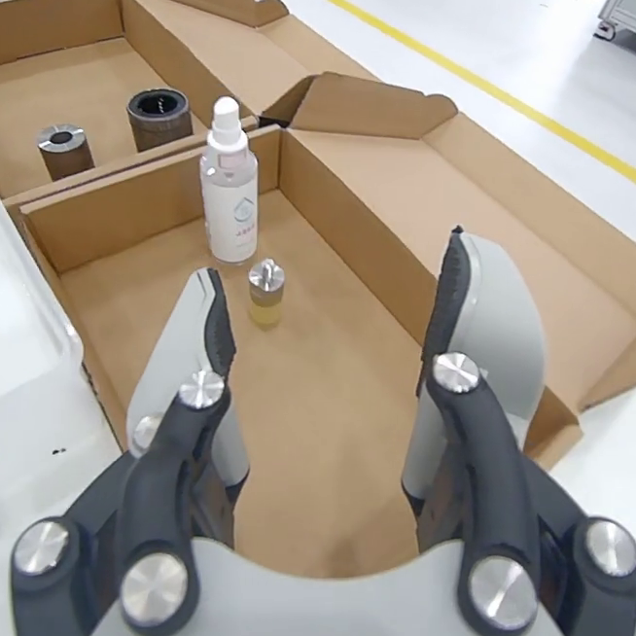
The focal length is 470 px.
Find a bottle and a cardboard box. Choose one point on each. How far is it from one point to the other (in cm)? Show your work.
Bottle: at (229, 166), depth ~ 31.7 cm
Cardboard box: at (371, 170), depth ~ 41.7 cm
Gap across the image ~ 10.2 cm
Depth gap = 41.7 - 31.7 = 10.0 cm
Distance = sqrt(gap across the image**2 + depth gap**2) = sqrt(10.2**2 + 10.0**2) = 14.3 cm
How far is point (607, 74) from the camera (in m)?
2.314
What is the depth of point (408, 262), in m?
0.350
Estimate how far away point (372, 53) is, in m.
1.990
